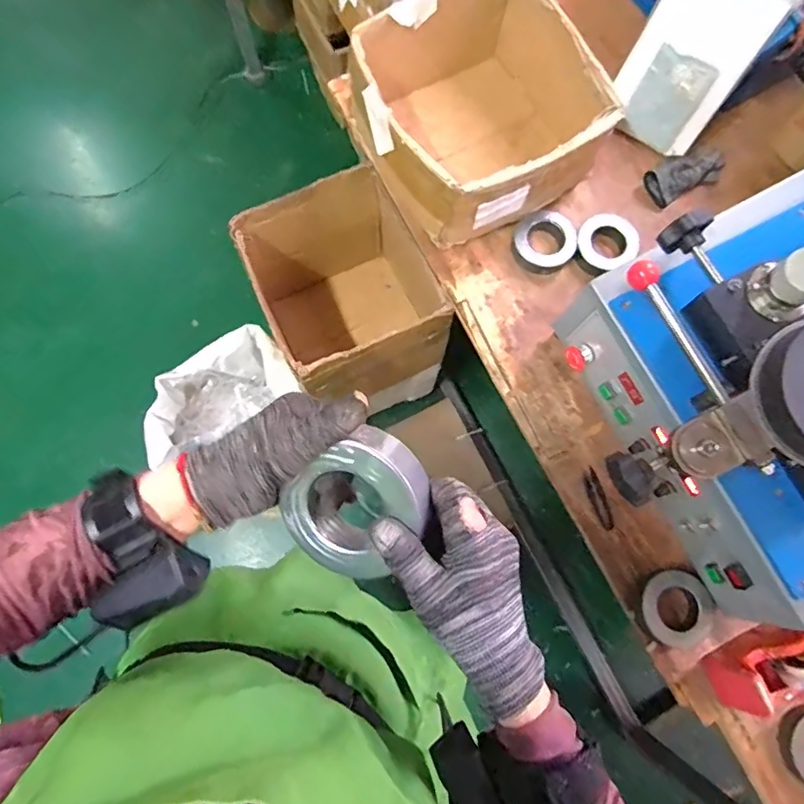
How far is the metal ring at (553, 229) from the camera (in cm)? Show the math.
Edges: (511, 242), (577, 242)
True size ~ 11.5 cm
Size in pixels = 577 - 511 = 66 px
Focal length ~ 520 px
Distance = focal length * true size / size in pixels = 520 * 11.5 / 66 = 90.6 cm
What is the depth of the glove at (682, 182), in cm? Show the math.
Edges: (647, 193), (722, 155)
True size ~ 15.2 cm
Size in pixels = sqrt((722 - 647)**2 + (193 - 155)**2) = 84 px
Distance = focal length * true size / size in pixels = 520 * 15.2 / 84 = 94.1 cm
